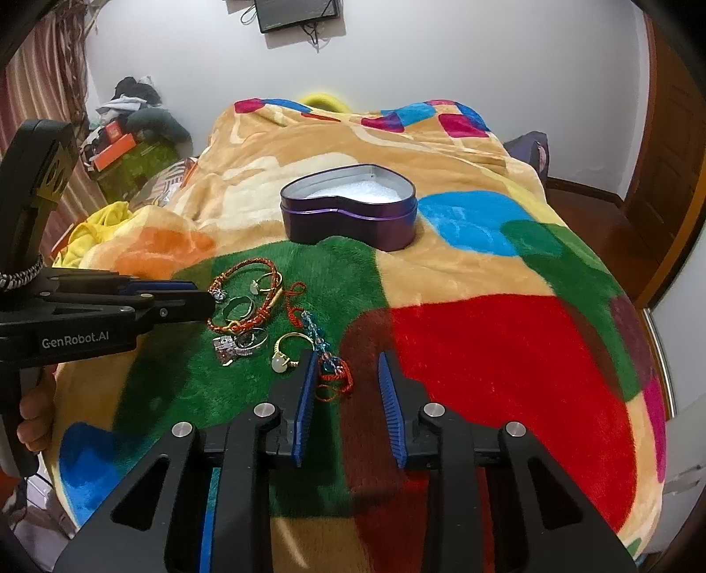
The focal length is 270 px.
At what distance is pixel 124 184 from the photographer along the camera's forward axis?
116.6 centimetres

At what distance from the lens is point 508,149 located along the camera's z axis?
1.060 meters

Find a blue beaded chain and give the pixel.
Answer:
(316,332)

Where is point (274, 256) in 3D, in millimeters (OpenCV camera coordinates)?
(-50, -26, 193)

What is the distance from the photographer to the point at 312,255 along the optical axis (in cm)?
18.4

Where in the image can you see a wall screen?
[300,13]

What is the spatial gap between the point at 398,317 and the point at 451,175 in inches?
7.49

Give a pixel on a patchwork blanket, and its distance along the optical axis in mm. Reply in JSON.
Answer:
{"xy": [507, 352], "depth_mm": 110}

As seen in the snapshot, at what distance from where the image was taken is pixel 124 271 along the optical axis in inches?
6.41

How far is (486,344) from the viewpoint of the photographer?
0.115m

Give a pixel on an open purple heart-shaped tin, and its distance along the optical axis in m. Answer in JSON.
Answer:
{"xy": [348, 211], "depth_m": 0.173}

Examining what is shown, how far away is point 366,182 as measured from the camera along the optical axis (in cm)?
22.1

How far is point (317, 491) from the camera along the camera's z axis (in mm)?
83

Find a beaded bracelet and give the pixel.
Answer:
(324,352)

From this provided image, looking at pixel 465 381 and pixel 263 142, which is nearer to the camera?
pixel 465 381

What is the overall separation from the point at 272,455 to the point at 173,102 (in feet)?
6.564

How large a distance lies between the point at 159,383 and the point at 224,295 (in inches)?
2.85

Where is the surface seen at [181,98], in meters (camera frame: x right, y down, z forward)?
(-1.025, -1.223, 1.159)

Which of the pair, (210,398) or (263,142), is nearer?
(210,398)

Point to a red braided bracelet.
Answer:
(247, 300)

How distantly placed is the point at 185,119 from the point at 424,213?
6.070ft

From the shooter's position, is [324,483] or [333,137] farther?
[333,137]

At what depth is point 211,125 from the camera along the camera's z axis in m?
1.329
